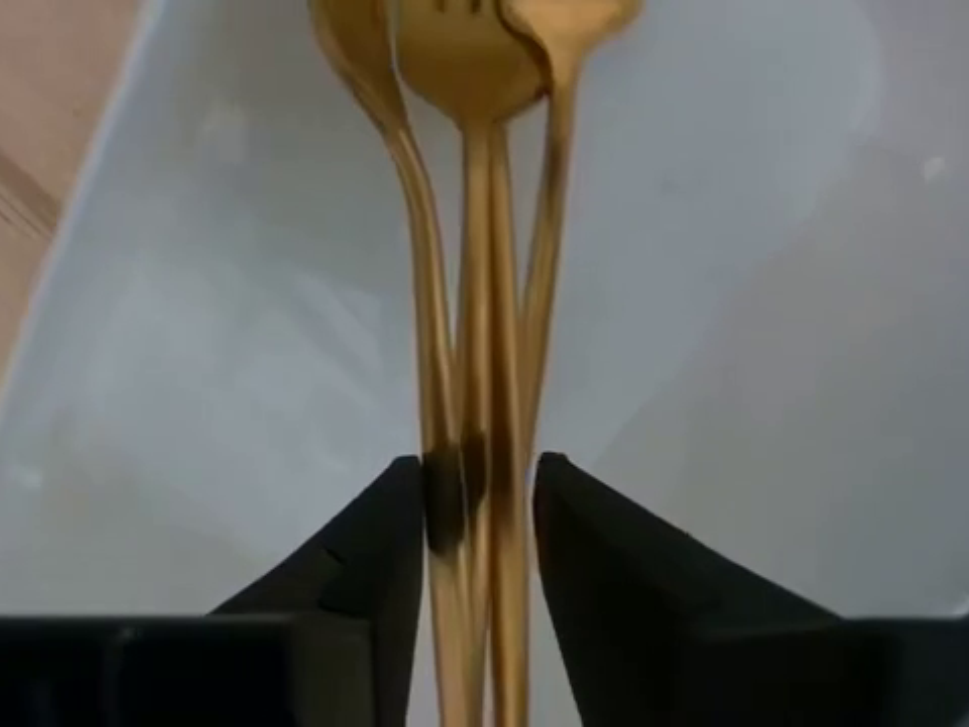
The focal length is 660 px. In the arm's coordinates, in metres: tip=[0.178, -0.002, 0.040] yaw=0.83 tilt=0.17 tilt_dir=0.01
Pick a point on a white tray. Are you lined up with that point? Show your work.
White tray: pixel (812, 390)
Where the gripper would land: (479, 453)
Offset right in the image ≈ 0.105 m
Offset up in the image ≈ -0.023 m (measured parallel to the ground, though from here the point appears above the landing spot)
Image right, in the arm's axes = (cos(yaw), sin(yaw)) = (cos(0.83), sin(0.83)) = (0.675, 0.738)
Image up, in the arm's axes = (-sin(yaw), cos(yaw)) = (-0.738, 0.675)
Move = offset right × image right + offset up × image up = 0.105 × (0.675, 0.738) + (-0.023) × (-0.738, 0.675) = (0.088, 0.062) m
Goal = tip + move = (0.178, -0.002) + (0.088, 0.062) = (0.266, 0.060) m
Distance to move = √(0.088² + 0.062²) = 0.108 m
Lined up (within 0.02 m)? 0.108 ≥ 0.02, so no
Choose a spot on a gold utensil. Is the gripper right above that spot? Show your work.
Gold utensil: pixel (471, 69)
Where the gripper would land: (479, 453)
Offset right in the image ≈ -0.001 m
Offset up in the image ≈ 0.060 m
Image right, in the arm's axes = (cos(yaw), sin(yaw)) = (cos(0.83), sin(0.83)) = (0.675, 0.738)
Image up, in the arm's axes = (-sin(yaw), cos(yaw)) = (-0.738, 0.675)
Move = offset right × image right + offset up × image up = -0.001 × (0.675, 0.738) + 0.060 × (-0.738, 0.675) = (-0.045, 0.040) m
Goal = tip + move = (0.178, -0.002) + (-0.045, 0.040) = (0.133, 0.038) m
Distance to move = √((-0.045)² + 0.040²) = 0.060 m
Lined up (within 0.02 m)? 0.060 ≥ 0.02, so no
